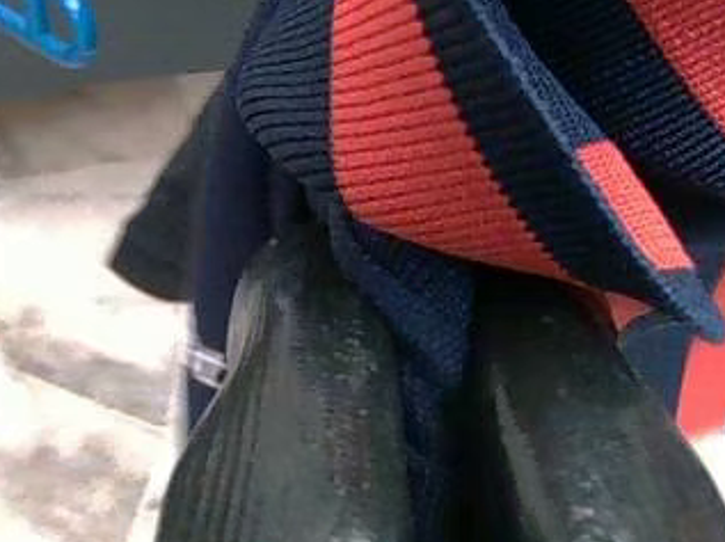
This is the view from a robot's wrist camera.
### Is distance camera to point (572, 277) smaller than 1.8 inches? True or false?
False

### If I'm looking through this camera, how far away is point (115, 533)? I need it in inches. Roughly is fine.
35 inches

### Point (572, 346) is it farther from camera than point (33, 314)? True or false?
False

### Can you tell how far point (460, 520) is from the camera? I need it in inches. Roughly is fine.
3 inches

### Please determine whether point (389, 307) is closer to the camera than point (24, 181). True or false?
True

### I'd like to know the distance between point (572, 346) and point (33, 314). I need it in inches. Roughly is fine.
41 inches

